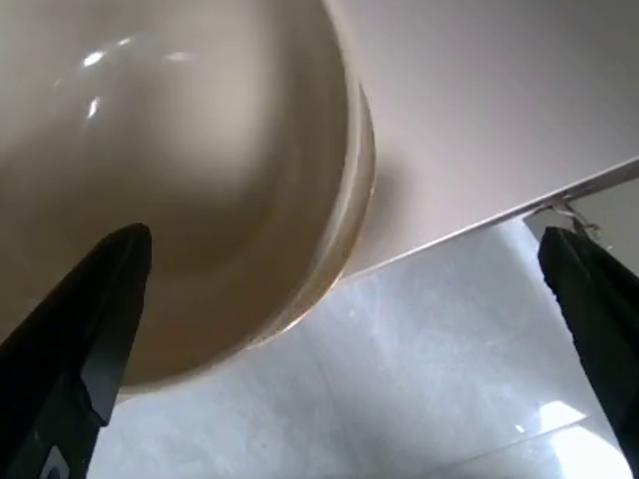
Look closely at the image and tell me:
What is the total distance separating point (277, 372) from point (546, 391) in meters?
0.312

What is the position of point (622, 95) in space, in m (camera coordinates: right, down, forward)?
(0.120, -0.057, 0.207)

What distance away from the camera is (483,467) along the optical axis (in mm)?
592

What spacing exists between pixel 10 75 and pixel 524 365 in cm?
57.8

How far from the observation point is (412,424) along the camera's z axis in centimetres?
60.3

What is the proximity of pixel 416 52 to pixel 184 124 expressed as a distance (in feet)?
0.354

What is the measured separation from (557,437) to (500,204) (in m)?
0.482

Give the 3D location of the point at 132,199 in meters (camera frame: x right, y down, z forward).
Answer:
(-0.064, -0.013, 0.175)

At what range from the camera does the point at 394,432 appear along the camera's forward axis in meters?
0.605

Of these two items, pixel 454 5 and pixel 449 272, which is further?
pixel 449 272

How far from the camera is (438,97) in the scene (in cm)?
22.2

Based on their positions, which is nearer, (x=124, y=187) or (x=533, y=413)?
(x=124, y=187)

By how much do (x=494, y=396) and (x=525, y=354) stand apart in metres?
0.060

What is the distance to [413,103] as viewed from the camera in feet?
0.735

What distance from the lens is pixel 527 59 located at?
0.216 metres

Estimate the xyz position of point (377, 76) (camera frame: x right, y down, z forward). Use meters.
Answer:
(0.025, -0.071, 0.228)

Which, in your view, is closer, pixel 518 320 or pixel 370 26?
pixel 370 26

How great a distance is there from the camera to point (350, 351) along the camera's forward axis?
61.6 centimetres

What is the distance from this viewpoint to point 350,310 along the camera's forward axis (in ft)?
2.029

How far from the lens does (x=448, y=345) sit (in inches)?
23.66

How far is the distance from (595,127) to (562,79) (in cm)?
2.4
